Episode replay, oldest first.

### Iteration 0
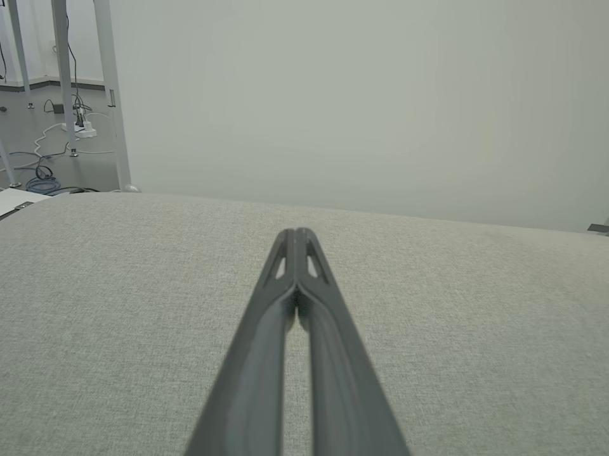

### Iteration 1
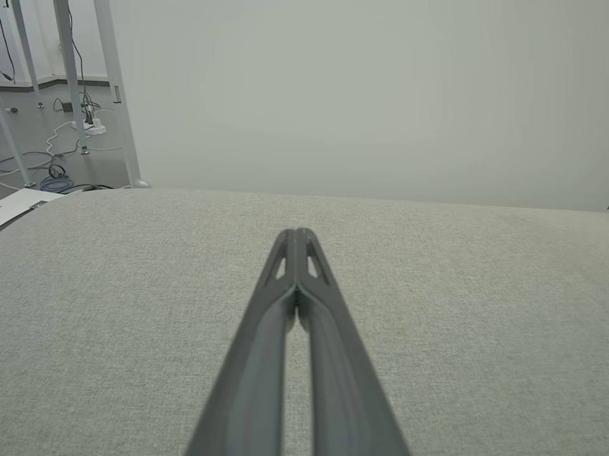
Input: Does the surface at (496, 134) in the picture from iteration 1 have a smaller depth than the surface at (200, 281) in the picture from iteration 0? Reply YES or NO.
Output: NO
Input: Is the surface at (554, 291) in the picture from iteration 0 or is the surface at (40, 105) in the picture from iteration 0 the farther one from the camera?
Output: The surface at (40, 105) in the picture from iteration 0
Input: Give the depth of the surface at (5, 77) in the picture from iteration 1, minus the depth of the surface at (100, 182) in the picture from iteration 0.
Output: 36.6 inches
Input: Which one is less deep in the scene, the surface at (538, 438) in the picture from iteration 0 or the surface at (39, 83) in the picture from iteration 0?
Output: The surface at (538, 438) in the picture from iteration 0
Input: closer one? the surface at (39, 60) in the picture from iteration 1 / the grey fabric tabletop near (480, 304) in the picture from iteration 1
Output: The grey fabric tabletop near (480, 304) in the picture from iteration 1
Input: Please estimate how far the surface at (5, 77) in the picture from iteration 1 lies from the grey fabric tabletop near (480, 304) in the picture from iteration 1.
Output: 132.7 inches
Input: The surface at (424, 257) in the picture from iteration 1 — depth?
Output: 13.9 inches
